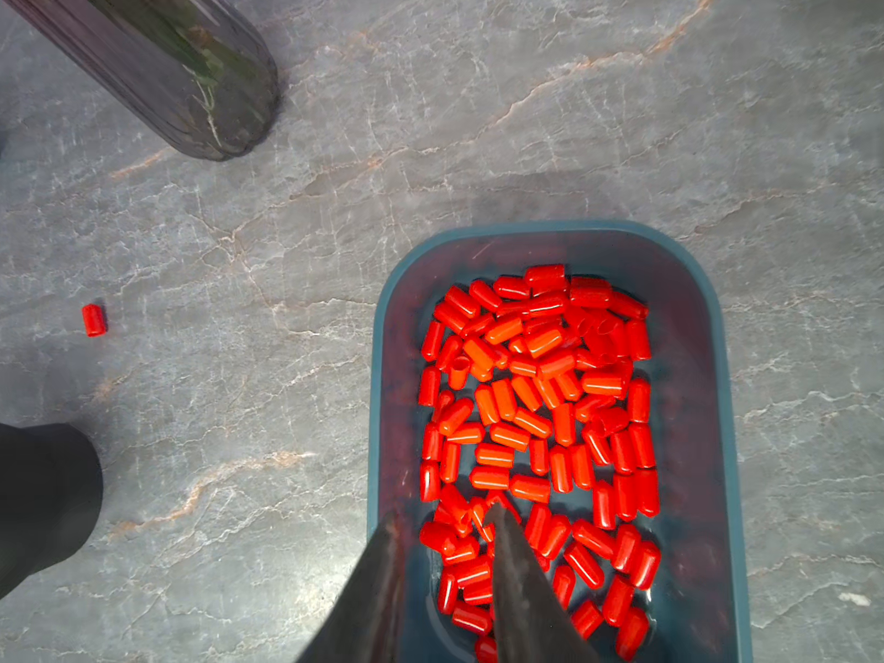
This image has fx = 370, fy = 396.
**Question:** Relative to my gripper, is the blue tray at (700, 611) on the left or the right?
**Answer:** right

**Question:** Need the vertical delta between the gripper's pointing axis and the blue tray in tool coordinates.
**Answer:** down by 10.8 centimetres

**Question:** Robot, how far forward along the tool axis is the blue tray from your fingertips?
**Answer:** 4.1 centimetres

